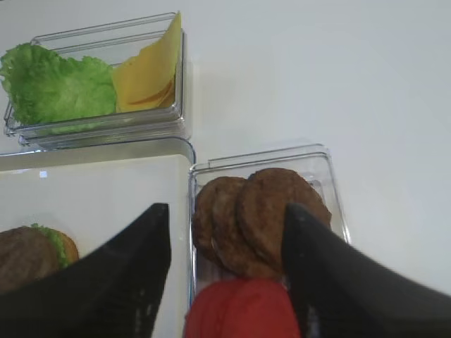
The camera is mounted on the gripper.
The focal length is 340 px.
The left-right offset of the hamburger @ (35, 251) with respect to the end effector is 18 cm left.
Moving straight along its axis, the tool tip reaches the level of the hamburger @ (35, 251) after 17 cm.
